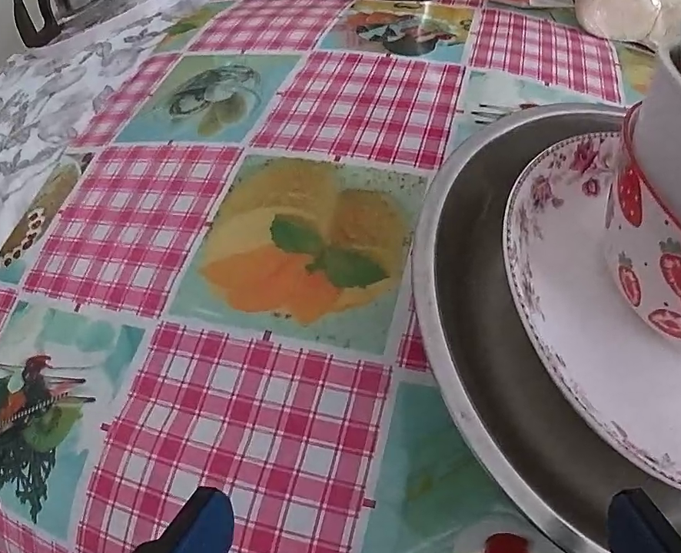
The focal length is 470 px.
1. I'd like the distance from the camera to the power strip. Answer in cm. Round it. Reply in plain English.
I can't tell, because I don't see any power strip.
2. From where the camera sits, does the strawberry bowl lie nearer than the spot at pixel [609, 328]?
yes
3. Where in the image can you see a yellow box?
I can't answer that: there isn't a yellow box in the photo.
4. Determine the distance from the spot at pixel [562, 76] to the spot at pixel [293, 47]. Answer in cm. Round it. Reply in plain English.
Close to 21 centimetres.
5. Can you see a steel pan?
yes
